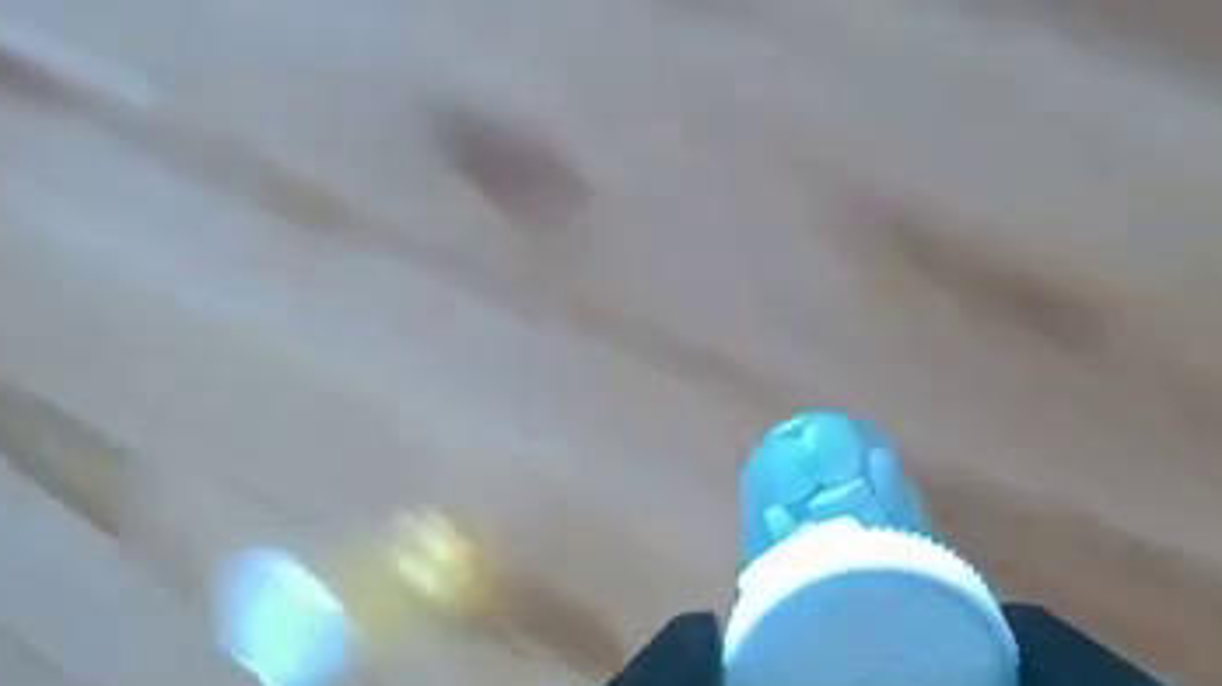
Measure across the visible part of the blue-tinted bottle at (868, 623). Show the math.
Actual size ≈ 2.3 cm
Edge pixels: (726, 623), (1006, 623)
Size in the image = 1006 − 726 = 280 px
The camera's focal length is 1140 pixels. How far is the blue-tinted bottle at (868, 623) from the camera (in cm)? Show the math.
Distance = focal length × actual size / size in the image = 1140 × 2.3 / 280 = 9.4 cm
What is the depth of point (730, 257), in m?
0.261
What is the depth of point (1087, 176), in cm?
23.2
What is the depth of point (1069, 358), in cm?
24.0
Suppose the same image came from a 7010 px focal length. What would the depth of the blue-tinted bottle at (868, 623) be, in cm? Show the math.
Distance = focal length × actual size / size in the image = 7010 × 2.3 / 280 = 57.6 cm
